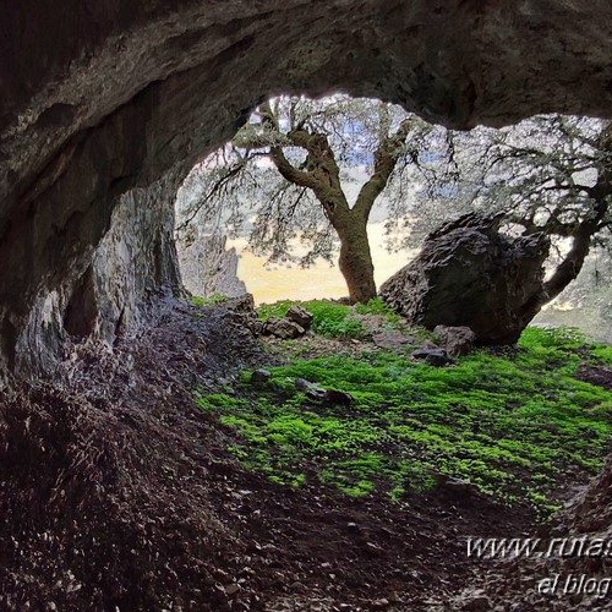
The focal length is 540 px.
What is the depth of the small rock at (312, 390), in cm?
641.0
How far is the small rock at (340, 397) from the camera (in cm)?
624.2
